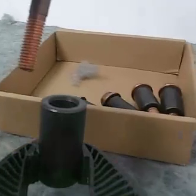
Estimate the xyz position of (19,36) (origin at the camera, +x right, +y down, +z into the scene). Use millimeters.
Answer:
(-134, -105, 451)

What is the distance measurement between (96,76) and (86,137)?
122mm

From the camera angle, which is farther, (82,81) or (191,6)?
(191,6)

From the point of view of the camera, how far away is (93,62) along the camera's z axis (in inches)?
13.47

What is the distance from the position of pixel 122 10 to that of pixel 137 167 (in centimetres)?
29.9

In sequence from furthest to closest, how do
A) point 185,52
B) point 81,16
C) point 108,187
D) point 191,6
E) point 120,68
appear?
point 81,16 > point 191,6 > point 120,68 > point 185,52 > point 108,187

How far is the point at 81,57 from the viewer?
340mm

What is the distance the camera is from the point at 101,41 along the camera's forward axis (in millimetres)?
322

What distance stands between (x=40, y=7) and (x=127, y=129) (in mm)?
109

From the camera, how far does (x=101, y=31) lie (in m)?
0.464

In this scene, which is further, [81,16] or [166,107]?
[81,16]

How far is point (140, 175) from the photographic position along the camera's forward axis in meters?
0.196

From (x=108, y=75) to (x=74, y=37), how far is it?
2.45 inches

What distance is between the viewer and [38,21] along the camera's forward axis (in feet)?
0.406

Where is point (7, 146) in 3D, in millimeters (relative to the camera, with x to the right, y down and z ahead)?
(-75, 40, 218)

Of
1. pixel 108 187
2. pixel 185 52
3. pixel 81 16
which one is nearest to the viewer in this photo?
pixel 108 187

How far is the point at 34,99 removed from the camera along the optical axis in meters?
0.203

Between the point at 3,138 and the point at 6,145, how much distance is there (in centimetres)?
1.0

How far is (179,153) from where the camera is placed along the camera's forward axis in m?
0.198

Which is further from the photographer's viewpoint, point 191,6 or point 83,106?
point 191,6

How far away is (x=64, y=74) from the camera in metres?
0.321

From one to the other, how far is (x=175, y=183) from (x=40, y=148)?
0.376 ft

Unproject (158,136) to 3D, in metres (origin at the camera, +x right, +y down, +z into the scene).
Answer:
(0.042, 0.027, 0.194)
